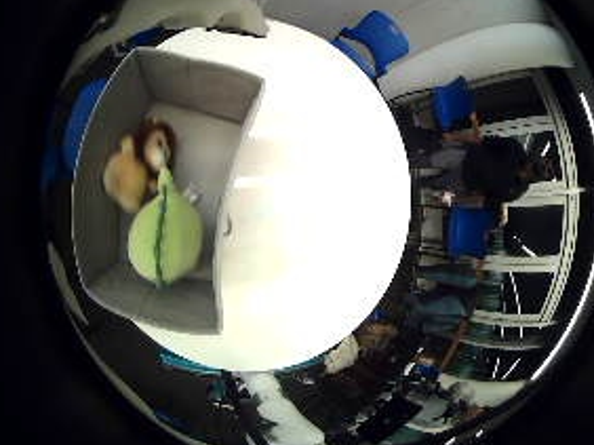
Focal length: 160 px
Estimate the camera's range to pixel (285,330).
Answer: 38.7 cm
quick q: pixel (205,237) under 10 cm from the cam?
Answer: nope
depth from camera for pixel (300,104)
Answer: 33.5 cm
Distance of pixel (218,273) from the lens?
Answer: 16.5 cm
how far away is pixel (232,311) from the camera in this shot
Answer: 32.9 cm
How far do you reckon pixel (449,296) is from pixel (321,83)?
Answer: 177.7 cm
